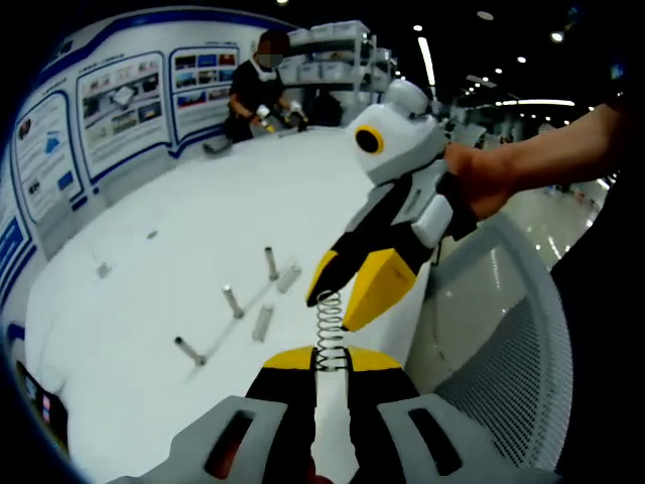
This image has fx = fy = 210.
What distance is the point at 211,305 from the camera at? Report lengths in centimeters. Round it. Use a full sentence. Relative to the camera, the point at 211,305 sits at a depth of 28 centimeters.
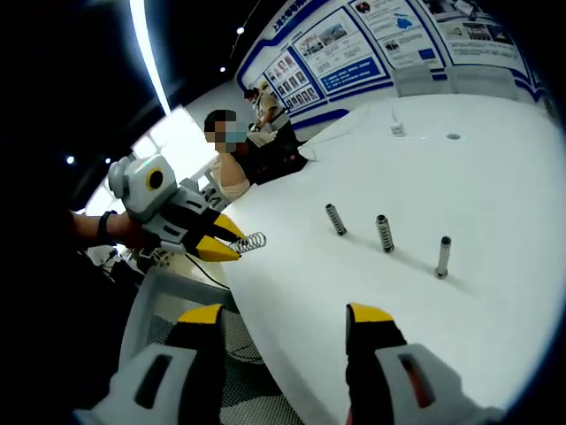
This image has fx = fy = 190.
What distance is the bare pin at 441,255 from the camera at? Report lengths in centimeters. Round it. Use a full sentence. Relative to the camera, the bare pin at 441,255 sits at a depth of 13 centimeters.
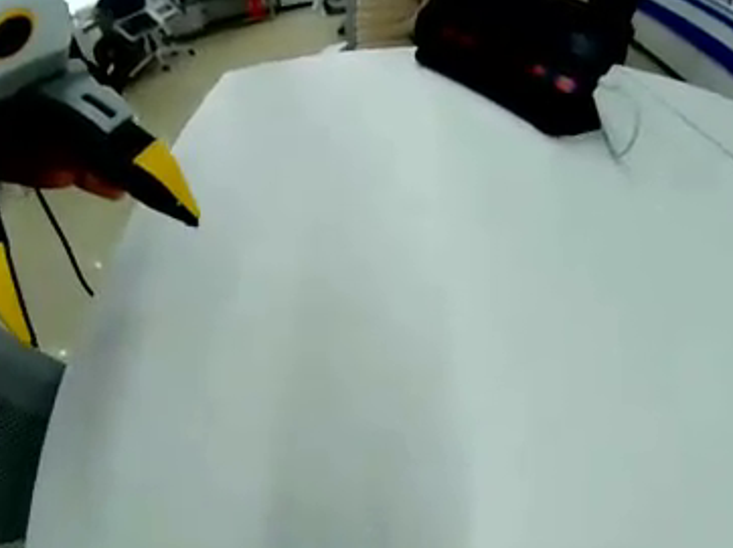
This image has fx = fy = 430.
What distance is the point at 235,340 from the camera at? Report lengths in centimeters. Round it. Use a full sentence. Relative to the camera, the point at 235,340 sits at a depth of 23 centimeters.
